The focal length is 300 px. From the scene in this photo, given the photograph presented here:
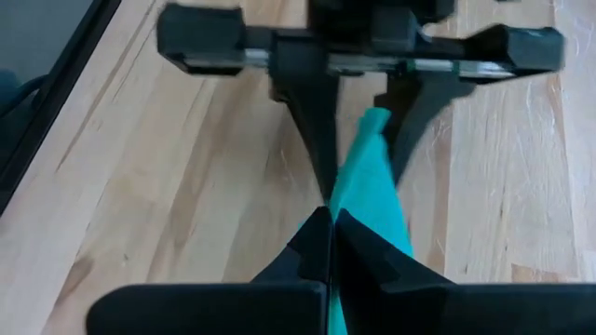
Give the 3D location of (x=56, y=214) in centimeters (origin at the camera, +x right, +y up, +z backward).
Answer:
(-15.4, -2.9, -18.5)

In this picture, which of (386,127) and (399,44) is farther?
(386,127)

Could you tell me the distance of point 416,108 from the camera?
0.149 m

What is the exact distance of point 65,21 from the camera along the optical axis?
232 millimetres

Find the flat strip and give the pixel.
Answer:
[358, 177]

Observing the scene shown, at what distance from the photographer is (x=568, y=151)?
225mm

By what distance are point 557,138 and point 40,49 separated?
395mm

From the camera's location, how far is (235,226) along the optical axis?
190mm

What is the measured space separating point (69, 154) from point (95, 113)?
33 millimetres

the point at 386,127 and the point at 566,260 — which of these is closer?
the point at 386,127

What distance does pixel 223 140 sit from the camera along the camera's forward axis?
209 millimetres

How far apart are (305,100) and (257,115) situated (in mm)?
84

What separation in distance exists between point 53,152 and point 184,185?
91 mm

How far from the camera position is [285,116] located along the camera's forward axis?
0.717 feet

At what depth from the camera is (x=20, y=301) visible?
6.65 inches

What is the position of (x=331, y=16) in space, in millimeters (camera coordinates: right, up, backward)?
(12, 67, -131)

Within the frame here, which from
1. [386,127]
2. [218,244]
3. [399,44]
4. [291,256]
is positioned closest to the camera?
[291,256]

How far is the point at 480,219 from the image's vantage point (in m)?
0.203
